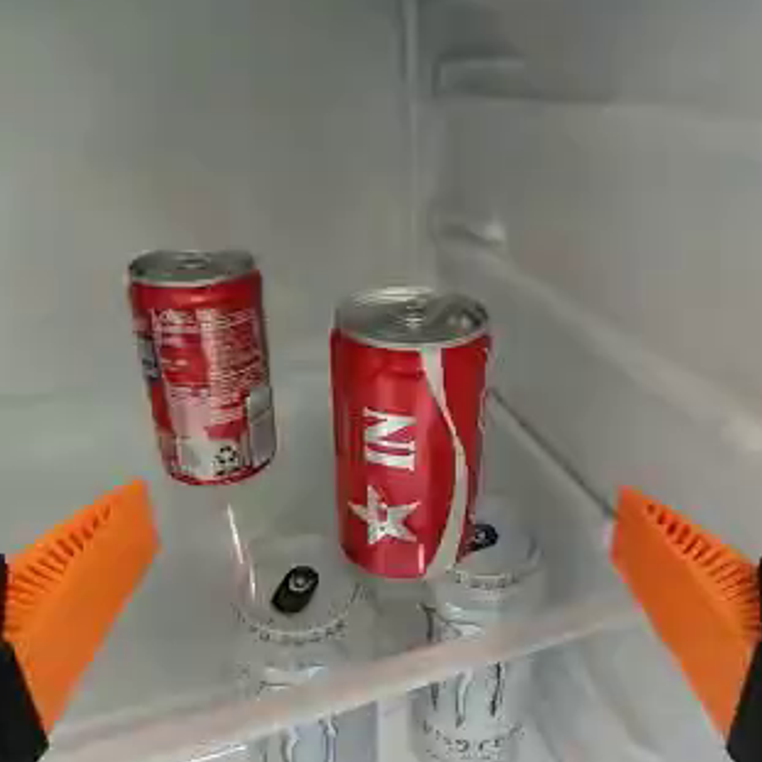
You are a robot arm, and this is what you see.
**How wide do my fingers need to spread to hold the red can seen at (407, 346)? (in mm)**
51

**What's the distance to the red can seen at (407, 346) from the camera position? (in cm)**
18.8

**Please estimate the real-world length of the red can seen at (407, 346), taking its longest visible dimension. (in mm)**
110

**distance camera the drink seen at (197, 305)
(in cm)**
24.0

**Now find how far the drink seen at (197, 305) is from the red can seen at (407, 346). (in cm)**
10.2

